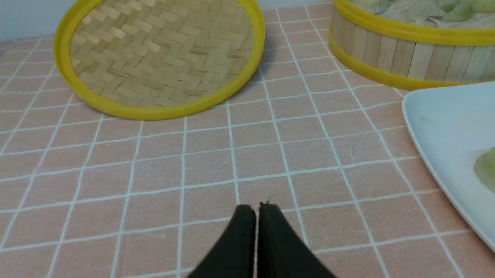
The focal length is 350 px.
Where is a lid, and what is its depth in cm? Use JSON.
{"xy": [158, 57], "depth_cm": 45.6}
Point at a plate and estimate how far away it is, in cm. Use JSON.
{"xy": [444, 123], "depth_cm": 34.1}
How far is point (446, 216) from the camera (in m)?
0.27
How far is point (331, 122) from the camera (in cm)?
36.3
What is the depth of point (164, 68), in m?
0.44
